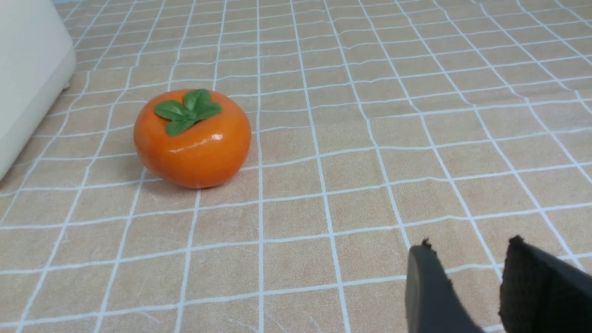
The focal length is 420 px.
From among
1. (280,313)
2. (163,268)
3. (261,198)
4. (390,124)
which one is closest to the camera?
(280,313)

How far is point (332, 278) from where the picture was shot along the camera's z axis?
0.258 metres

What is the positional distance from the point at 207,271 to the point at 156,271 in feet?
0.114

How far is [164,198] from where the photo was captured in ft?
1.064

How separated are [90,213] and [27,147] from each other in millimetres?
129

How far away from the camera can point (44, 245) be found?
0.299m

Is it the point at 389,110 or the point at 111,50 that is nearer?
the point at 389,110

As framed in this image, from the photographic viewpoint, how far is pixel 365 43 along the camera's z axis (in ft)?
1.600

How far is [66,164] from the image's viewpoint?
364 mm

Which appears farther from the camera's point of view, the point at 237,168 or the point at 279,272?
the point at 237,168

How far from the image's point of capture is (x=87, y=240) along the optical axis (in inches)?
11.79

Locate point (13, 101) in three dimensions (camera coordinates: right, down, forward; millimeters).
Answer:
(-240, -60, 345)

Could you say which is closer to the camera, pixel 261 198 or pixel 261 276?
pixel 261 276

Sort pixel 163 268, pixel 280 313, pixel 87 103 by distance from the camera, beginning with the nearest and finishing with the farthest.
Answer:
pixel 280 313
pixel 163 268
pixel 87 103

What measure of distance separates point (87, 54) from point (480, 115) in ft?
1.525

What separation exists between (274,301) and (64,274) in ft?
0.472

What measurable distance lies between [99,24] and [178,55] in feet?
0.619

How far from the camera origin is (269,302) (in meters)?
0.249

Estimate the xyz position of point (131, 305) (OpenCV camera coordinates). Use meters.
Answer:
(-0.106, 0.080, 0.257)

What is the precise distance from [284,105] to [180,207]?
15.0 centimetres

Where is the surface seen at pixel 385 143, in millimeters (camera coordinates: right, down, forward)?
(67, -25, 348)

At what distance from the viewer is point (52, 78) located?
404 mm

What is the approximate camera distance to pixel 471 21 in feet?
1.661
